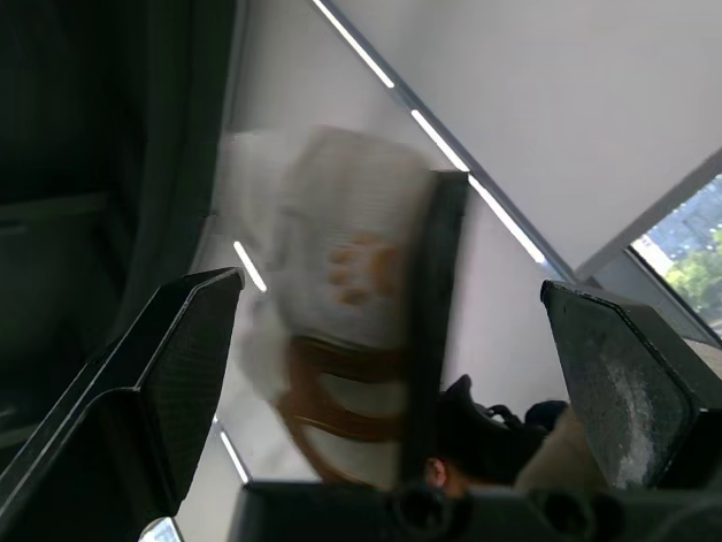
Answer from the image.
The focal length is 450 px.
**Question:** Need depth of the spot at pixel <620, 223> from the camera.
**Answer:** approx. 87.2 cm

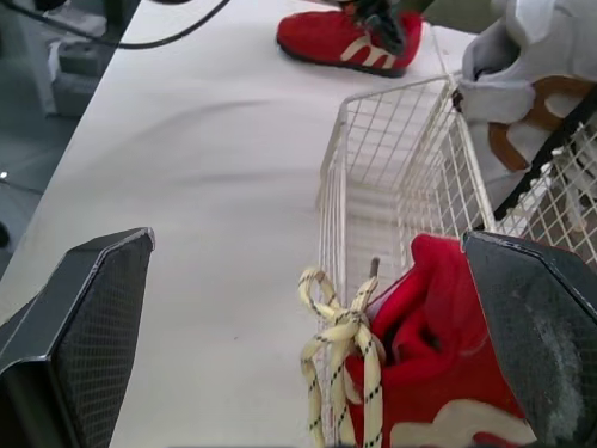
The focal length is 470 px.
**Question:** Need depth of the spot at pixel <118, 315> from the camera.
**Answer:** approx. 7.7 cm

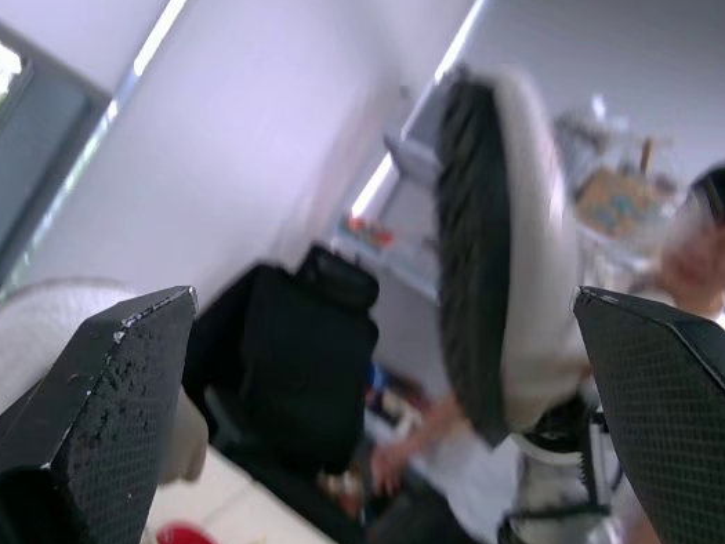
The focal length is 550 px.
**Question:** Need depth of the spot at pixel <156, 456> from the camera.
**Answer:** approx. 8.2 cm

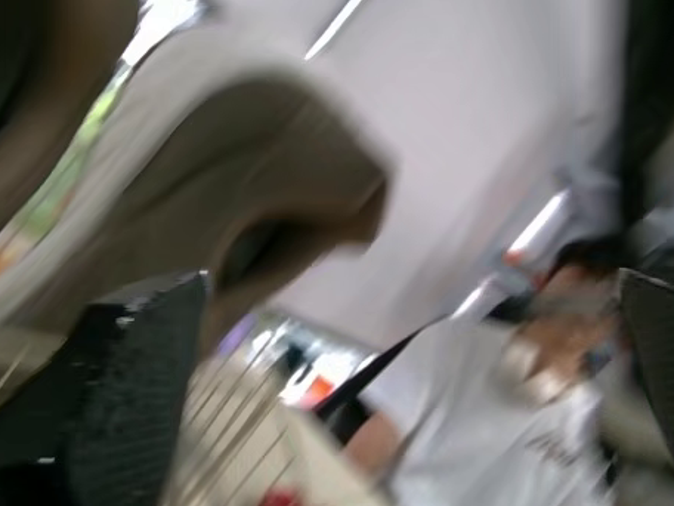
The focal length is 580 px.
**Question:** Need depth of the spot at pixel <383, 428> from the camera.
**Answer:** approx. 96.0 cm

